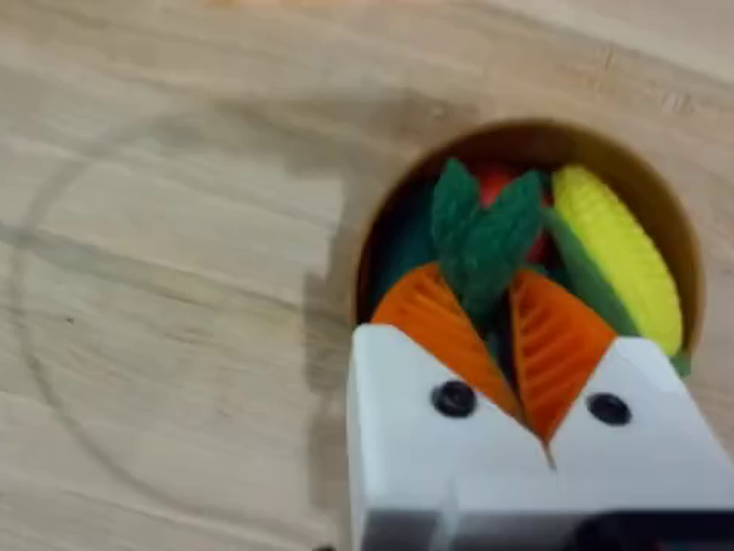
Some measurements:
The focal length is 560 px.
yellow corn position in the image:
620,253
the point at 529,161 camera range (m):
0.260
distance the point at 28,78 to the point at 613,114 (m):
0.319
